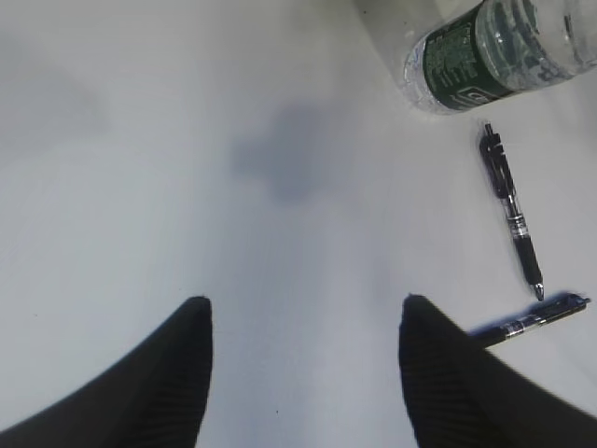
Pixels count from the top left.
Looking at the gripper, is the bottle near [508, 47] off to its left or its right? right
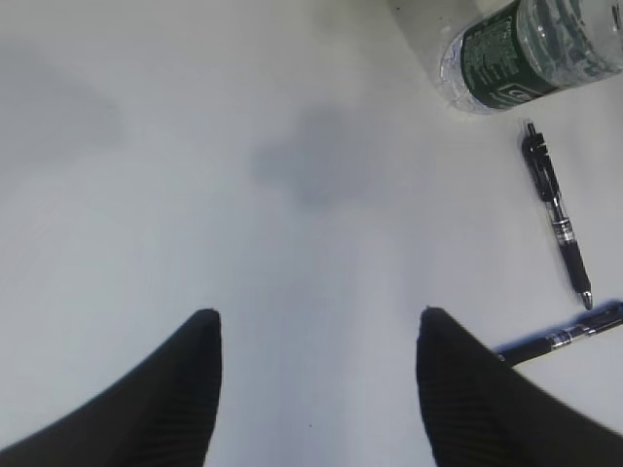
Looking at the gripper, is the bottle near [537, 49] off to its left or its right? right
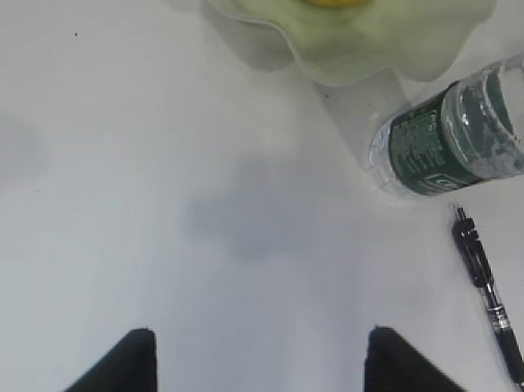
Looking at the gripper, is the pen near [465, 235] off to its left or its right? right
